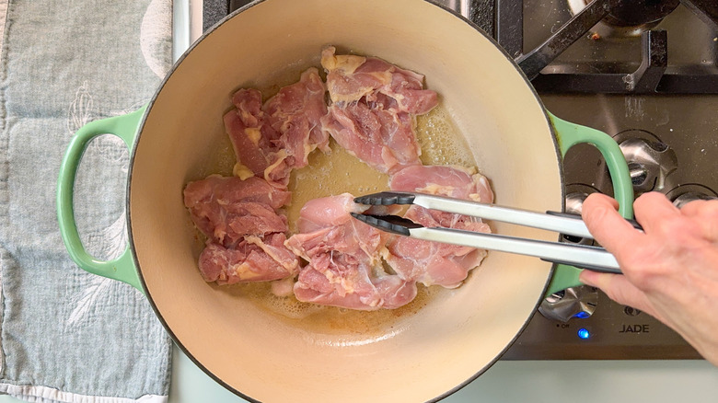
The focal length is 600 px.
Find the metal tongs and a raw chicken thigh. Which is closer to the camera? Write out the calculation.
Metal tongs: at (492, 241), depth ≈ 37.0 cm
Raw chicken thigh: at (344, 259), depth ≈ 51.6 cm
Comparison: 37.0 < 51.6
Answer: metal tongs
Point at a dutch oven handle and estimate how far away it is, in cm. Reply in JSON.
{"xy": [66, 198], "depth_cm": 39.4}
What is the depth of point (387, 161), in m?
0.512
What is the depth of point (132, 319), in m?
0.477
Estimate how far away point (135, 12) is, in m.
0.480
